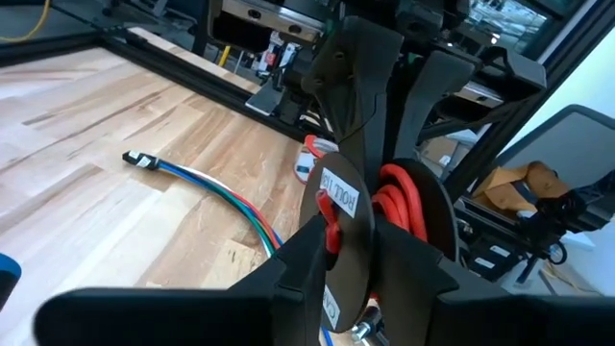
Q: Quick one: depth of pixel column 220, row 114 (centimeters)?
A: ~56.3 cm
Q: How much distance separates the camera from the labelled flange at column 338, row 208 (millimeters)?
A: ~116 mm
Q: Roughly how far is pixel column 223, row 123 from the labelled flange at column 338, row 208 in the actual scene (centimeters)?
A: ~47.3 cm
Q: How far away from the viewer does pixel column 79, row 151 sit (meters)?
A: ~0.355 m
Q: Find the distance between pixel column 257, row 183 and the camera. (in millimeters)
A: ~454 mm
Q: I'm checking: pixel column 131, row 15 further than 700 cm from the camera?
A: No
